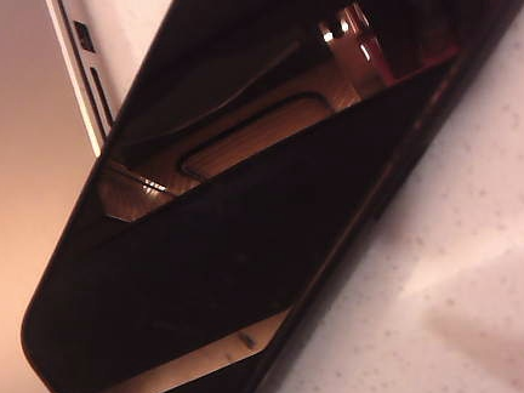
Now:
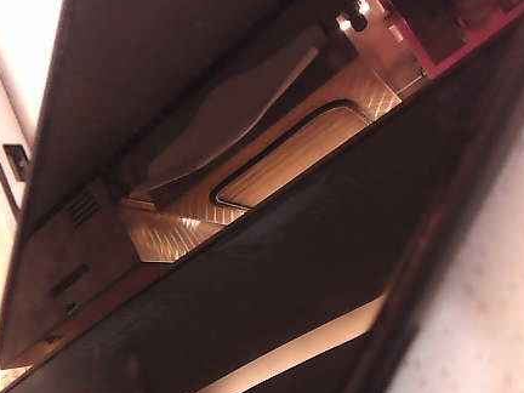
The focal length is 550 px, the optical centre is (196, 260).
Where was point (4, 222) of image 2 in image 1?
[73, 70]
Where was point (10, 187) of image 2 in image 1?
[77, 50]
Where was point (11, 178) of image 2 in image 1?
[78, 45]
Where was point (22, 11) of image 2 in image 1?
out of view
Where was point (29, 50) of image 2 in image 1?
out of view
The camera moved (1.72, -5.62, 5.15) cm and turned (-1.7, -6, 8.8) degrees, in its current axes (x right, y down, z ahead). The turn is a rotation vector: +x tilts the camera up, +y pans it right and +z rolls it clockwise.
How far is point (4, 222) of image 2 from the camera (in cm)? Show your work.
Same point in image 1: (73, 70)
Lens distortion: small
With the camera's turn undone = (73, 70) rotated by (1.7, 6, -8.8) degrees = (103, 72)
Parallax in y = 72 - 222 = -150 px
Pixels from centre = 72 - 260 = -188 px
Depth = (focal length * move down - pixels from centre * move ahead) / parallax = (550 * (-5.62) - (-188) * 5.15) / (-150) = (-3091 - (-968.2)) / (-150) = -2122.8 / (-150) = 14.2 cm
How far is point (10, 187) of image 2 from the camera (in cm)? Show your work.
Same point in image 1: (77, 50)
Lens distortion: small
With the camera's turn undone = (77, 50) rotated by (1.7, 6, -8.8) degrees = (103, 52)
Parallax in y = 52 - 187 = -135 px
Pixels from centre = 52 - 260 = -208 px
Depth = (focal length * move down - pixels from centre * move ahead) / parallax = (550 * (-5.62) - (-208) * 5.15) / (-135) = (-3091 - (-1071.2)) / (-135) = -2019.8 / (-135) = 15.0 cm
